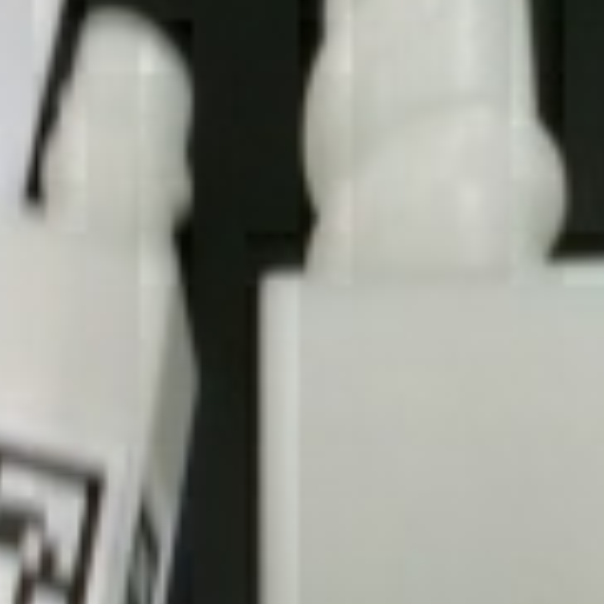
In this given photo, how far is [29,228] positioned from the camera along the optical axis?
0.165 metres

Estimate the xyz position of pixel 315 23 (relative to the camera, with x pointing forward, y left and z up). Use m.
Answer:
(0.211, -0.003, 0.031)

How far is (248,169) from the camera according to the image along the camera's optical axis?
203mm

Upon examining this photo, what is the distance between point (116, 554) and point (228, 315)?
0.156 ft

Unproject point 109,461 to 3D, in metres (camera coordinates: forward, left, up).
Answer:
(0.157, 0.028, -0.013)

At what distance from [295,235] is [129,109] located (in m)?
0.036

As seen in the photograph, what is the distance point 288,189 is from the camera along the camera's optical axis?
0.202m

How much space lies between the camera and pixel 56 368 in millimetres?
160

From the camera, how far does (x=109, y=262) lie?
0.163m

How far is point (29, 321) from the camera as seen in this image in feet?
0.531

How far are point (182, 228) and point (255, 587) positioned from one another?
1.64 inches

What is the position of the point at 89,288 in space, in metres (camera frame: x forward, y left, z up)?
(0.163, 0.032, 0.001)

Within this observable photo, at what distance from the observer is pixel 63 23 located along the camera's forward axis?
20.9 cm

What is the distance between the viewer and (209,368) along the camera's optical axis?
19.3 centimetres

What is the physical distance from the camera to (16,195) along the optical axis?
0.658 ft
